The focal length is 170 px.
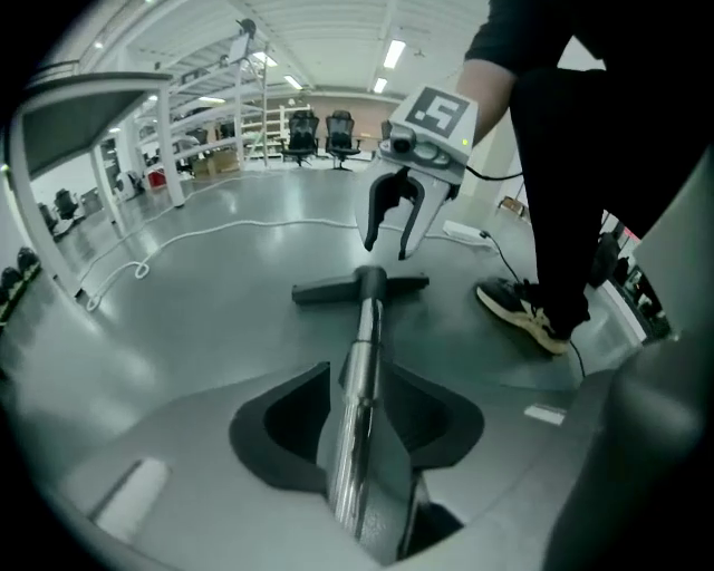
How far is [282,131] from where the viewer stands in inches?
141.25

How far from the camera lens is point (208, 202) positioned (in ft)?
2.33

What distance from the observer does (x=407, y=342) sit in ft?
0.93

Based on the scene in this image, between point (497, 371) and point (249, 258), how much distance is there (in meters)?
0.62

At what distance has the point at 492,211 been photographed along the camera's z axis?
120.3 centimetres

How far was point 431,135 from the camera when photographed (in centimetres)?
14.8

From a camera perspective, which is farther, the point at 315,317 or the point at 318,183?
the point at 318,183

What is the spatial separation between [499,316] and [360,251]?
40.6cm

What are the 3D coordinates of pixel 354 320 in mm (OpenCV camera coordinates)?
(-3, 74, 307)

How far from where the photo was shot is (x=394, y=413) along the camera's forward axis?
8.0 cm

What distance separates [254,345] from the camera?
9.70 inches

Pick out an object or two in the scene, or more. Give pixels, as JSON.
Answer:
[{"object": "nozzle", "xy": [359, 289]}, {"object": "chrome tube", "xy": [359, 380]}]

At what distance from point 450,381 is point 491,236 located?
0.64 meters

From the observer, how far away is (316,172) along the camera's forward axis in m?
1.30

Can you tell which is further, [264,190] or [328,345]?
[264,190]

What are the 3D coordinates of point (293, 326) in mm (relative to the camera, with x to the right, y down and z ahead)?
(-109, 81, 283)

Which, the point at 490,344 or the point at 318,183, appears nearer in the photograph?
the point at 490,344

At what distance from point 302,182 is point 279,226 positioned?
67.6 cm
